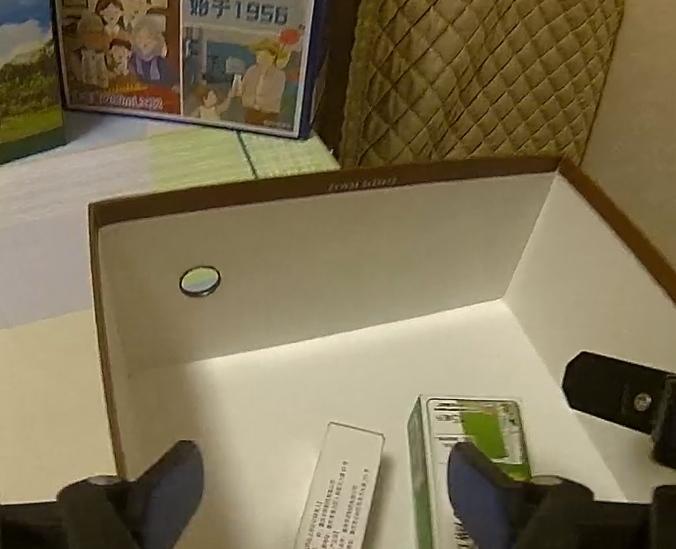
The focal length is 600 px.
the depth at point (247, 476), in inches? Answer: The camera is 11.0 inches from point (247, 476).
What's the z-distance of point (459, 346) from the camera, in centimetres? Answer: About 35.4 centimetres.
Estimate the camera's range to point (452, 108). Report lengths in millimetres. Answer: 655 millimetres from the camera.
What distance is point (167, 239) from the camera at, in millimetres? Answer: It's about 253 millimetres away.
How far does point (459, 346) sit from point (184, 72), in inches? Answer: Close to 11.9 inches.
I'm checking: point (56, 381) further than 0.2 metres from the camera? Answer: Yep.
